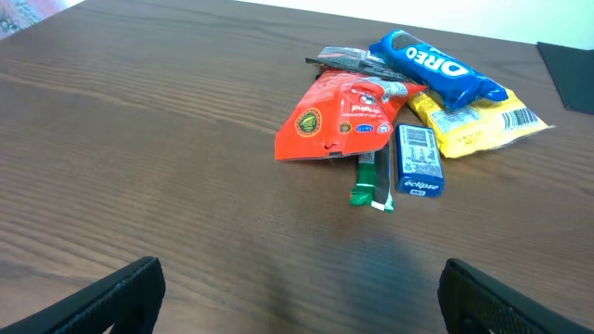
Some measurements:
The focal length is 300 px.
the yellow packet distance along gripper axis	21.6 cm
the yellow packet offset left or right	18.7 cm right
